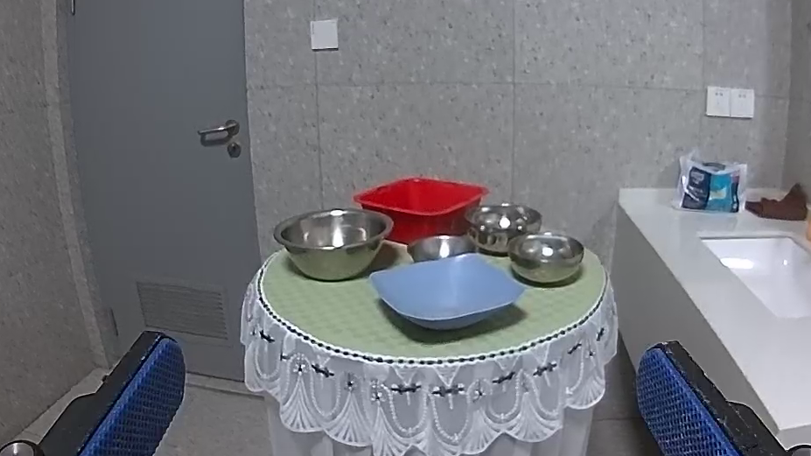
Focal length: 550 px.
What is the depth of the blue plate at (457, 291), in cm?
71.8
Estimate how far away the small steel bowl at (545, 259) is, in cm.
82.1
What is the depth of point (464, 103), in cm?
168.5
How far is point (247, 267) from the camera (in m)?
1.91
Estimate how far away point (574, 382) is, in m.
0.69
